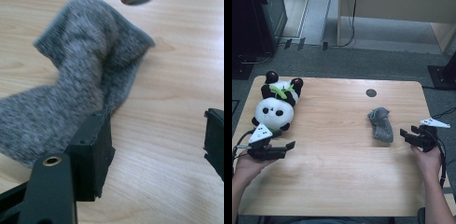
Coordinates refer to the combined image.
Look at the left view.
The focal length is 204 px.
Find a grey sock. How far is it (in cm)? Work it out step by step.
Pixel: (62, 102)
Opposite edges: (8, 156), (123, 18)
Apparent size = sqrt((123 - 8)^2 + (156 - 18)^2) = 180 px
True size: about 13.8 cm
Distance from the camera = focal length * true size / apparent size = 204 * 13.8 / 180 = 15.6 cm
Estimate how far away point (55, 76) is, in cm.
21.7
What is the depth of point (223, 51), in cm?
20.6
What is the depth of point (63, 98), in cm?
14.4
